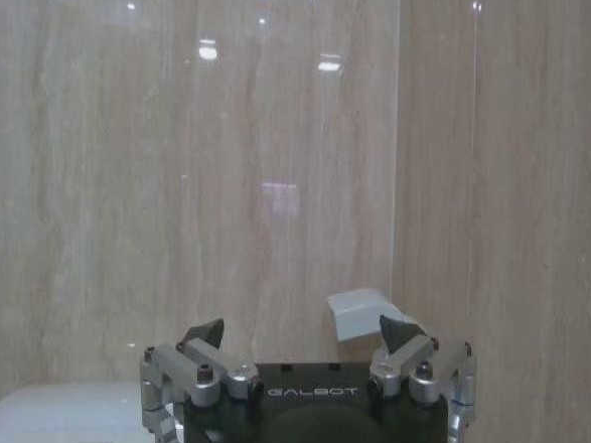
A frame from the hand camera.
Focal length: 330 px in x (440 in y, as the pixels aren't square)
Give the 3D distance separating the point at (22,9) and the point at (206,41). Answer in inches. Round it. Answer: 13in
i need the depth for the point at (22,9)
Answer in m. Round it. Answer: 0.59m
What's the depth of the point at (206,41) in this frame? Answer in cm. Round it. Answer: 63cm
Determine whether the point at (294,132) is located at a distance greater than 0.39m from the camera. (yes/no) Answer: Yes
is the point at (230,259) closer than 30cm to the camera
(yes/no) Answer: No
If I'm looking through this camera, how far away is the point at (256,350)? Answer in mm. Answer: 607mm
